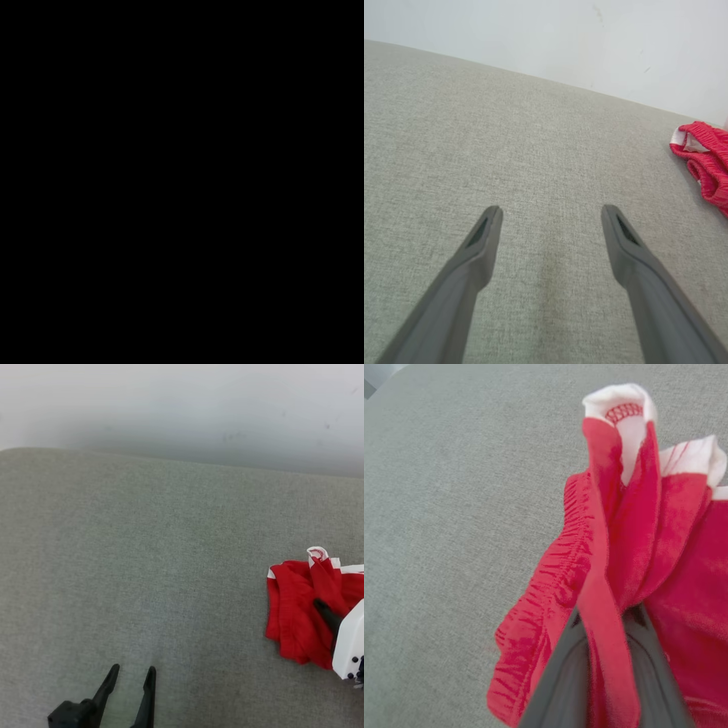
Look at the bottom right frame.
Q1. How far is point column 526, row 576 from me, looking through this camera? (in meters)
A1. 0.183 meters

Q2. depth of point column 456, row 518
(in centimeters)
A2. 23.6 centimeters

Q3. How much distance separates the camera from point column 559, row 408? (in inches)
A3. 9.3 inches

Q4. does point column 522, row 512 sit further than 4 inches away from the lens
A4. yes

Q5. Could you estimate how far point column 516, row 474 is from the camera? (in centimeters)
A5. 22.3 centimeters

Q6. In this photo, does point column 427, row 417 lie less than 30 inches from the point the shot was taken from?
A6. yes

